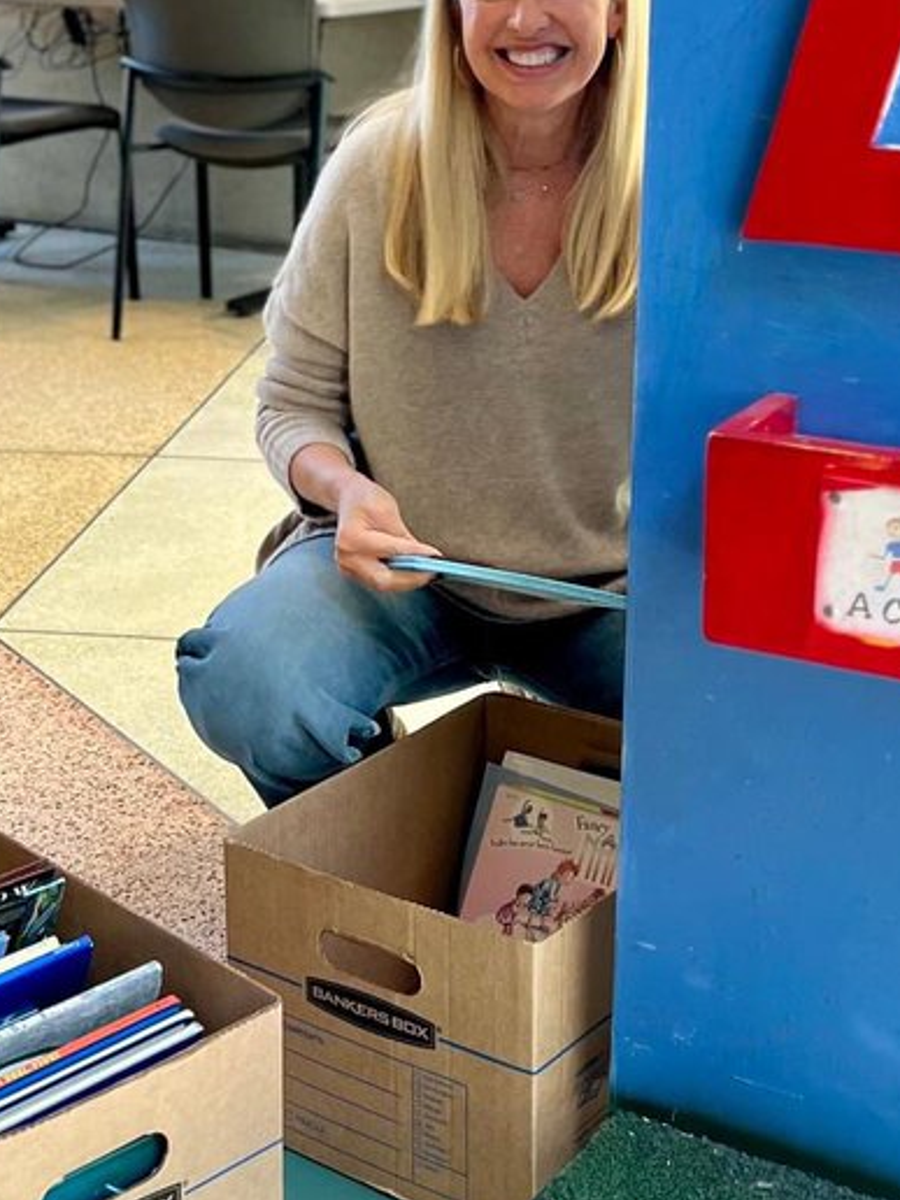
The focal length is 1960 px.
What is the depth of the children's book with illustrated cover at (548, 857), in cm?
178.9
